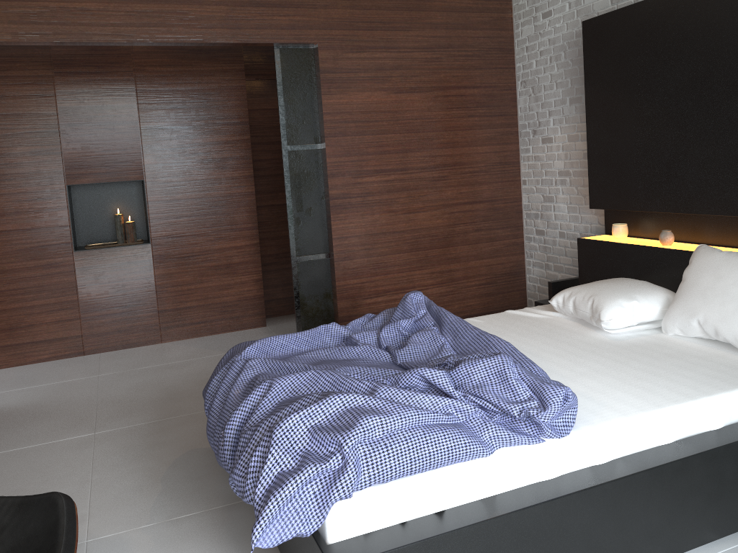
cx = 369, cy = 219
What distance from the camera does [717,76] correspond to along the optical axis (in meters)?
2.96

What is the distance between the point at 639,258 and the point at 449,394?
1877mm

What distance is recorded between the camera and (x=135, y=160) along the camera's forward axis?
4898mm

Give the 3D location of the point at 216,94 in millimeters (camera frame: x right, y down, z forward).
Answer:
(-1221, -1003, 5101)

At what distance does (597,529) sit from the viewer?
1.83 meters

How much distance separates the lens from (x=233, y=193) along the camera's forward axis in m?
5.19

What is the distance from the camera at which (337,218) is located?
4.24m

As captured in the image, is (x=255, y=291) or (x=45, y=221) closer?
(x=45, y=221)

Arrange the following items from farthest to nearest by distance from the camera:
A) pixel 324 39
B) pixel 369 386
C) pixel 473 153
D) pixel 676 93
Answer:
pixel 473 153 → pixel 324 39 → pixel 676 93 → pixel 369 386

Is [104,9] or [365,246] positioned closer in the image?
[104,9]

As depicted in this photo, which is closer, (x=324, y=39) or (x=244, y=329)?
(x=324, y=39)

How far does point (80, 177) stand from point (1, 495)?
2.60 meters

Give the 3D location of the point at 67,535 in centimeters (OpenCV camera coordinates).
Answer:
(-77, 81, 163)

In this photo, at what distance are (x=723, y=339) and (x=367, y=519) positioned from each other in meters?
1.74

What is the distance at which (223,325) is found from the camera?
205 inches

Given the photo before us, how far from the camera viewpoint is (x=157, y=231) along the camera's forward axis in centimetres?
499

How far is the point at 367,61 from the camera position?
14.0 feet

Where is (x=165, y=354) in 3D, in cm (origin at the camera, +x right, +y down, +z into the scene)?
(-151, 100, 472)

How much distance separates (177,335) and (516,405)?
3789mm

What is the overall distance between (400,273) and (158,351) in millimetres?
1943

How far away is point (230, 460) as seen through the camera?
6.40 feet

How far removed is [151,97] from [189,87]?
0.97 feet

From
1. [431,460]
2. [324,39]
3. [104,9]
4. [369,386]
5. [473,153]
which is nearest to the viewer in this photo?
[431,460]
